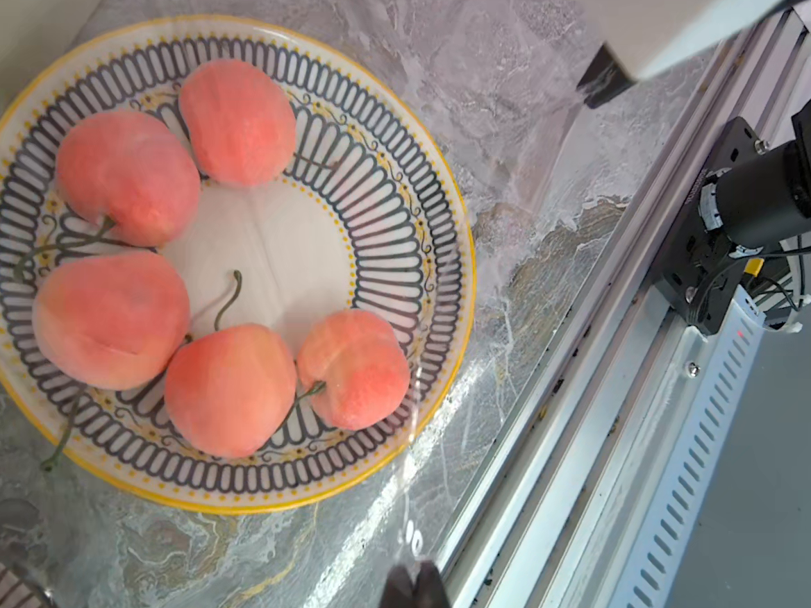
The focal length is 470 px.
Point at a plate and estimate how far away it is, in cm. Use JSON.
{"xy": [387, 201], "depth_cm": 25.8}
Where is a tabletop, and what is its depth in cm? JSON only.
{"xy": [512, 94], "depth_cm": 32.8}
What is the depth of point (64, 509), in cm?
18.9
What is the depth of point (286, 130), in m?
0.216
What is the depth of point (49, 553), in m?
0.185
